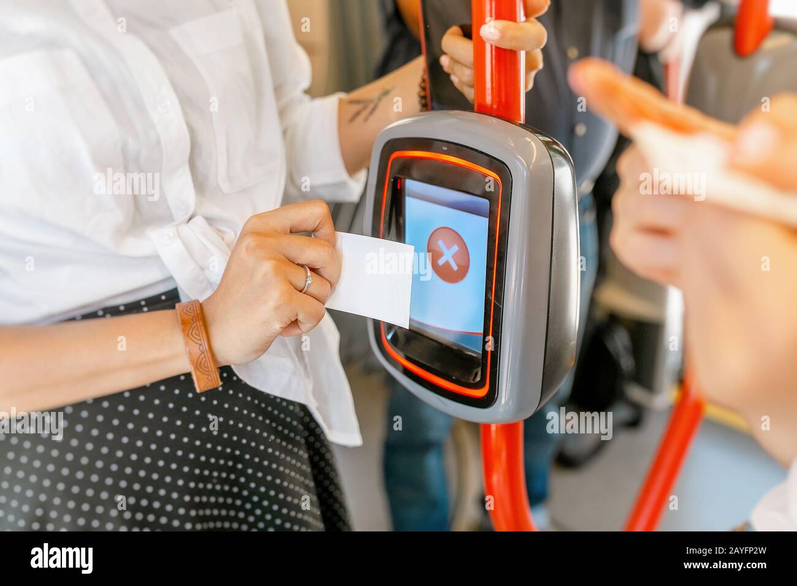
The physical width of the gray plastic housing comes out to 18.4 cm.
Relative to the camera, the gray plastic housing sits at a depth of 76.1 cm.
